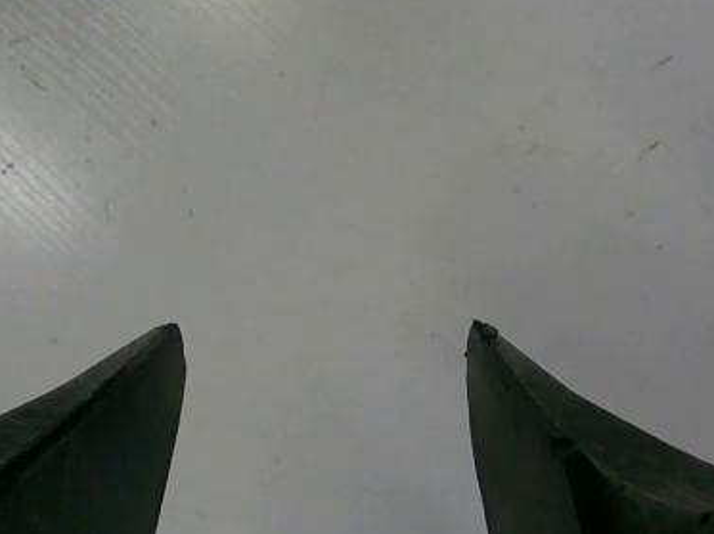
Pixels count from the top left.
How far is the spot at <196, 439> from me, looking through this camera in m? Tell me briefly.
Around 0.329 m.
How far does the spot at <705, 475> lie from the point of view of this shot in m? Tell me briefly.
0.080 m from the camera.
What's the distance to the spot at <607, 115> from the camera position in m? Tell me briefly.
Close to 0.319 m.
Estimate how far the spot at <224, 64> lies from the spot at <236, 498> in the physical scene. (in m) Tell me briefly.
Somewhere around 0.188 m.
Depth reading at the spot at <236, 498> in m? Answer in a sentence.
The spot at <236, 498> sits about 0.334 m away.
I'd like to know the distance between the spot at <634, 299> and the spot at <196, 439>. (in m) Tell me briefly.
Estimated: 0.201 m.
